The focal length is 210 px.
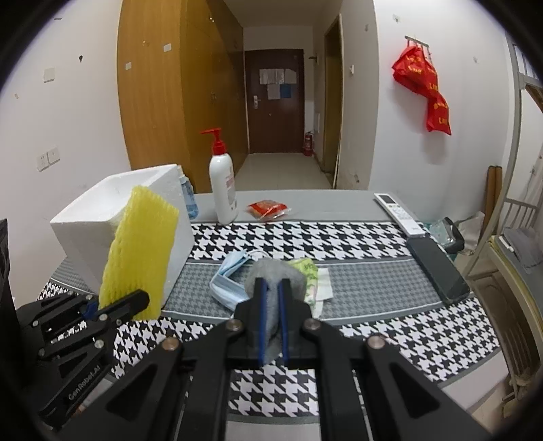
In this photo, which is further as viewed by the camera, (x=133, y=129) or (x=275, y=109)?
(x=275, y=109)

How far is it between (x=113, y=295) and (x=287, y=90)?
12.772 ft

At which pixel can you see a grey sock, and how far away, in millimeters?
(272, 274), 114 millimeters

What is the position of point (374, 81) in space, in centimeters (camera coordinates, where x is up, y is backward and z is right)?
(94.8, -95.0, 65.3)

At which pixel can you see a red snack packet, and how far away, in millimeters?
(268, 208), 438 millimeters

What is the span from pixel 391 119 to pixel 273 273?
1.384 m

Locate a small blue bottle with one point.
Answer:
(188, 200)

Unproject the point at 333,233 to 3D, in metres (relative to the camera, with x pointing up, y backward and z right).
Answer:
(-0.006, -0.399, 0.122)

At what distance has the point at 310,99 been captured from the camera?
3.116 metres

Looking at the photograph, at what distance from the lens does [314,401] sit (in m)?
0.159

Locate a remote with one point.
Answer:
[399,212]

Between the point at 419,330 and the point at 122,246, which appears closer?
the point at 122,246

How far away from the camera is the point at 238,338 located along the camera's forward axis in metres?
0.076

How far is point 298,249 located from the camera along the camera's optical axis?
1.203 feet

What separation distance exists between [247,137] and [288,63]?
5.329ft

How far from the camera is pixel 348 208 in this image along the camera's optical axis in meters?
0.479

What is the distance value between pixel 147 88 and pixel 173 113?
0.322m

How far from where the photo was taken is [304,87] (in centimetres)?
299.8

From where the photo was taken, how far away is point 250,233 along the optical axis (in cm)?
40.9

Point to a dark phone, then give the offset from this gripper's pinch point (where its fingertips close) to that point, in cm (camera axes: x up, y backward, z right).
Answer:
(438, 268), offset (-3.1, -15.1, 29.8)

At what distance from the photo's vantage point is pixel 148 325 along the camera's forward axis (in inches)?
9.28

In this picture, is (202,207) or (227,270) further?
(202,207)
